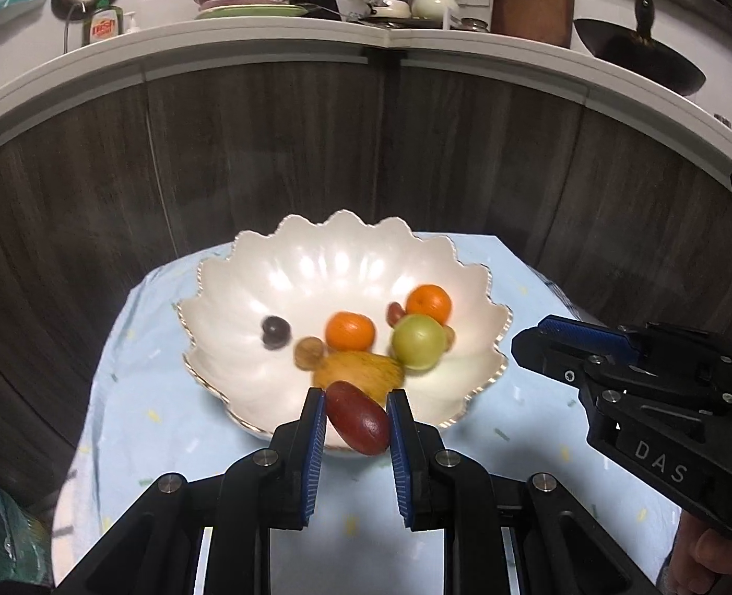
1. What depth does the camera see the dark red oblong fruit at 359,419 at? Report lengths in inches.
It's about 4.2 in away.
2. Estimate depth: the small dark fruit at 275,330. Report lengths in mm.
That's 279 mm.
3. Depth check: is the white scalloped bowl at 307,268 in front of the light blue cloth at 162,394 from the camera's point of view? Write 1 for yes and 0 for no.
0
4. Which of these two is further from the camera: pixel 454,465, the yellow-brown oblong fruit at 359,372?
It's the yellow-brown oblong fruit at 359,372.
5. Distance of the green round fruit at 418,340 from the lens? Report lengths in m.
The camera is 0.257 m from the green round fruit at 418,340.
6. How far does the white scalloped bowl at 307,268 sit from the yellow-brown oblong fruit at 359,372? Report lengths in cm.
approx 16.6 cm
